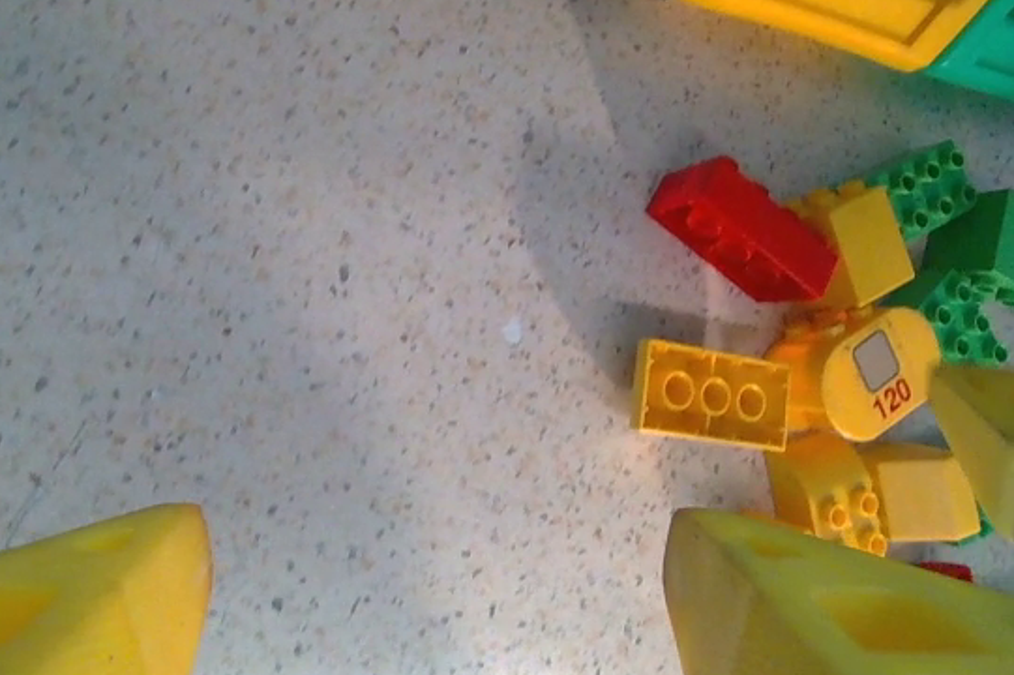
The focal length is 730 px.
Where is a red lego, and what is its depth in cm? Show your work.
Position in the image: (718, 212)
Edges: (672, 172), (822, 294)
Span in the image = √((822 - 672)² + (294 - 172)²) = 193 px
Actual span ≈ 7.0 cm
Distance from the camera = focal length · actual span / span in the image = 730 · 7.0 / 193 = 26.5 cm
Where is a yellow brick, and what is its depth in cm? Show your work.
Position in the image: (919, 480)
Edges: (907, 443), (936, 540)
Span in the image = √((936 - 907)² + (540 - 443)²) = 101 px
Actual span ≈ 3.7 cm
Distance from the camera = focal length · actual span / span in the image = 730 · 3.7 / 101 = 26.7 cm
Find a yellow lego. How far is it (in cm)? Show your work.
Position in the image: (694, 392)
Edges: (705, 439), (717, 354)
Span in the image = √((717 - 705)² + (439 - 354)²) = 86 px
Actual span ≈ 3.1 cm
Distance from the camera = focal length · actual span / span in the image = 730 · 3.1 / 86 = 26.3 cm
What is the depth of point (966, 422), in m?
0.173
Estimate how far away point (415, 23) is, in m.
0.256
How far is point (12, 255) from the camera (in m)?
0.209
